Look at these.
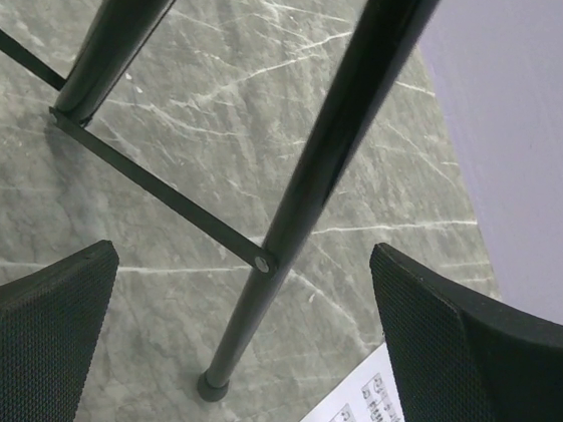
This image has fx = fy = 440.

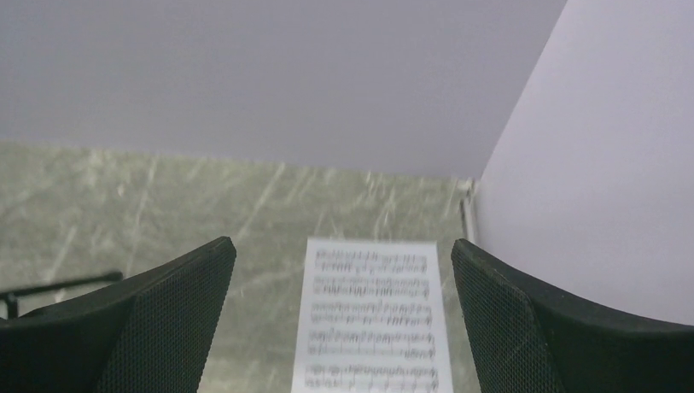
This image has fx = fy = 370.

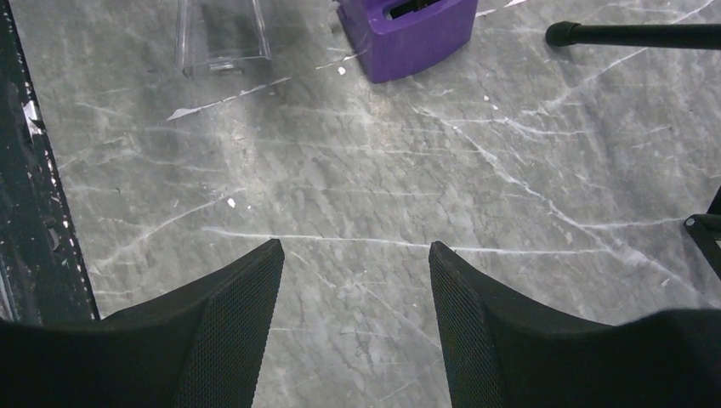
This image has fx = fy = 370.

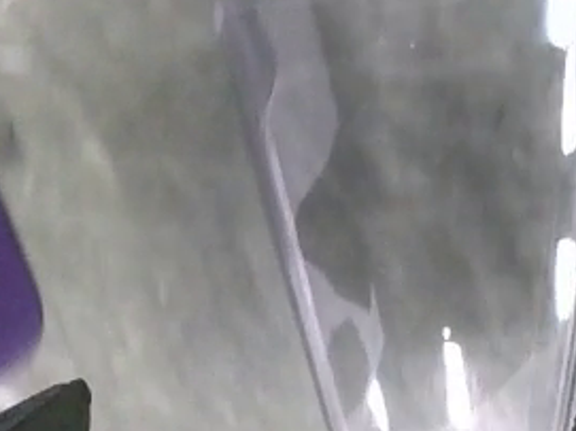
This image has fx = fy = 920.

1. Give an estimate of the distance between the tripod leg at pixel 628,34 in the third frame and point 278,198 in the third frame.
around 273 mm
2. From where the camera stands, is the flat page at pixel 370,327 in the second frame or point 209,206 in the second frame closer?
the flat page at pixel 370,327 in the second frame
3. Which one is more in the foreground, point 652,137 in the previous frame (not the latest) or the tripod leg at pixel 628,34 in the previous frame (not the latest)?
the tripod leg at pixel 628,34 in the previous frame (not the latest)
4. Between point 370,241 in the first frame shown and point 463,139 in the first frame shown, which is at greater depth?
point 463,139 in the first frame shown
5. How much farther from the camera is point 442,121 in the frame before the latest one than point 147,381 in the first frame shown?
50 mm
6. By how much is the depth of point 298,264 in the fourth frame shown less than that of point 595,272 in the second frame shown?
140 mm
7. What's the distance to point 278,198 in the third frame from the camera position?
around 304 mm
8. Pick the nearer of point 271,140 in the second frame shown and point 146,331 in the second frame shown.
point 146,331 in the second frame shown
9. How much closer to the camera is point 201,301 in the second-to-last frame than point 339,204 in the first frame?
290 mm
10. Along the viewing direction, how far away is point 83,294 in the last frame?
around 215 mm
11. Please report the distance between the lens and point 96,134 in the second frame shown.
around 697 mm
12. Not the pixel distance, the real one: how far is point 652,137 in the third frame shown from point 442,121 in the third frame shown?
around 172 mm
